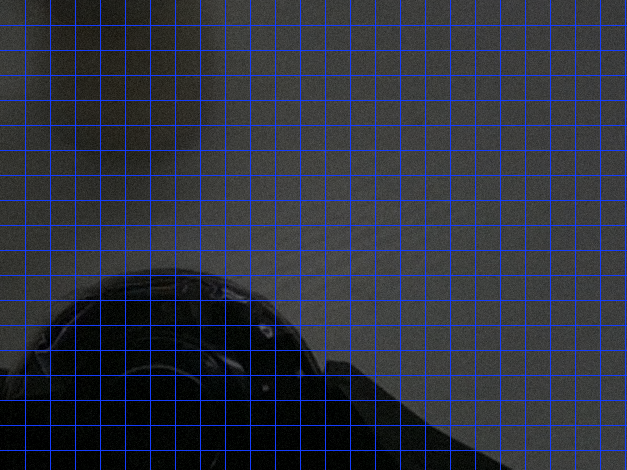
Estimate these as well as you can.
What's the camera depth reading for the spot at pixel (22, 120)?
About 26.8 cm.
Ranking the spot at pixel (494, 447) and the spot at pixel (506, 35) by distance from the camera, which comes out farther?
The spot at pixel (506, 35).
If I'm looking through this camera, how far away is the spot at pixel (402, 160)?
About 28.1 cm.
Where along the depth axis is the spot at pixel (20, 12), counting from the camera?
About 28.1 cm.
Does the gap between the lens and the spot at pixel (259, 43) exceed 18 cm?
Yes.
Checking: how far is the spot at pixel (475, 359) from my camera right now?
About 26.2 cm.
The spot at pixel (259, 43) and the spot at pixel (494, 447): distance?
About 16.5 cm.
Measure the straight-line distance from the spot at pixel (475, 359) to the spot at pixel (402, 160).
About 7.4 cm.
